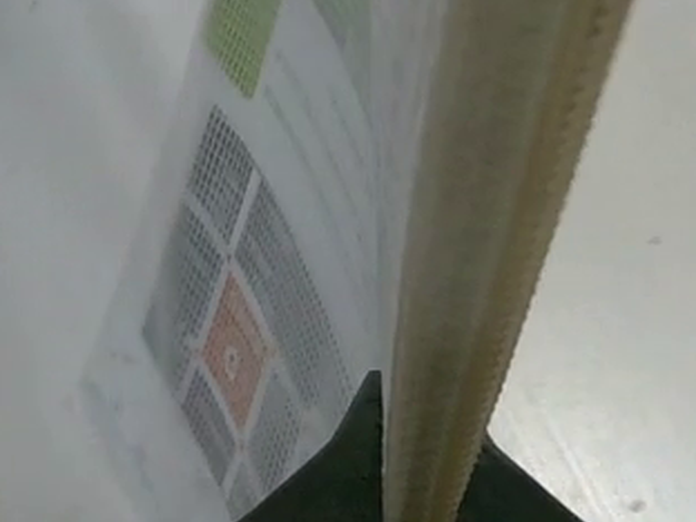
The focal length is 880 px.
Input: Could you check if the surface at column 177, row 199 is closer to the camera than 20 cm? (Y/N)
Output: N
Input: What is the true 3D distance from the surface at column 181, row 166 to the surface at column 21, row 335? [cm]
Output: A string stretched from the surface at column 181, row 166 to the surface at column 21, row 335 would measure 9 cm.
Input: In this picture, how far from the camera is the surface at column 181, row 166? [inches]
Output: The z-distance from the camera to the surface at column 181, row 166 is 13 in.
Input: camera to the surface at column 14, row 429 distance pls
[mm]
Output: Relative to the camera, the surface at column 14, row 429 sits at a depth of 336 mm.
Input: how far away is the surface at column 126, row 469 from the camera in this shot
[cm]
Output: The surface at column 126, row 469 lies at roughly 33 cm from the camera.
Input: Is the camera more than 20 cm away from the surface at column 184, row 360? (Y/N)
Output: Y
